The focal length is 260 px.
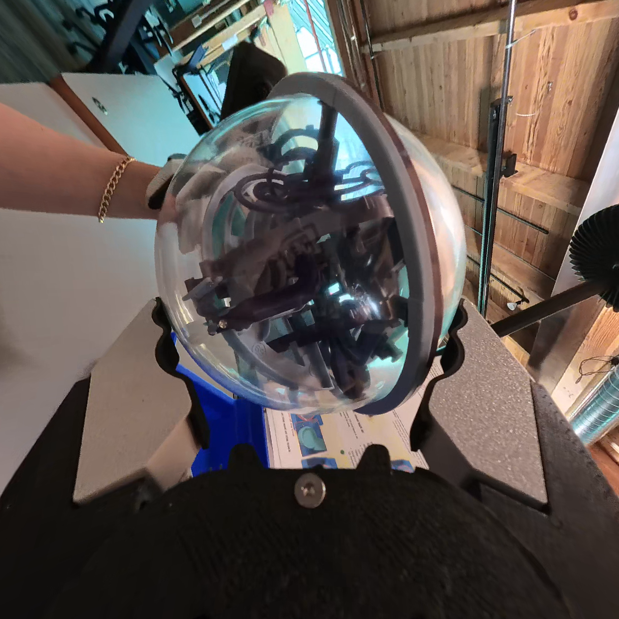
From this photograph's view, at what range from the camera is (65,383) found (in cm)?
28.8

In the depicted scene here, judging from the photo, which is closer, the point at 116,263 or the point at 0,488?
the point at 0,488

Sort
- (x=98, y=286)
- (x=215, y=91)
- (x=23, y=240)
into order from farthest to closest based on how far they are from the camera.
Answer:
(x=215, y=91) → (x=98, y=286) → (x=23, y=240)

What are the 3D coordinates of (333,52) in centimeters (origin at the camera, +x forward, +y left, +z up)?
(456.5, -42.8, 451.4)

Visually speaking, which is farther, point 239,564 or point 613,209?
point 613,209

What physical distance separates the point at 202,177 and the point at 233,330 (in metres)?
0.062

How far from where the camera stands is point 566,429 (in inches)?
2.55

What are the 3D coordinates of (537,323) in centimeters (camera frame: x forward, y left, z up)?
(384.4, -338.1, -20.8)

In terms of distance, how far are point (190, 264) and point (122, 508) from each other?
0.079 meters

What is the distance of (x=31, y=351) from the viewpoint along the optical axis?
27.2 cm

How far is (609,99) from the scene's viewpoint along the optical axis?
6.220 ft

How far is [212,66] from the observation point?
175.67 inches

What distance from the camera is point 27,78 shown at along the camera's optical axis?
5.206 feet

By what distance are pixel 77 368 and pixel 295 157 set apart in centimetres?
36.4

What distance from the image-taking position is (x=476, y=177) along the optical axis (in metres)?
3.486

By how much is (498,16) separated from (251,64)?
10.954ft

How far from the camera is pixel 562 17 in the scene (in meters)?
1.708
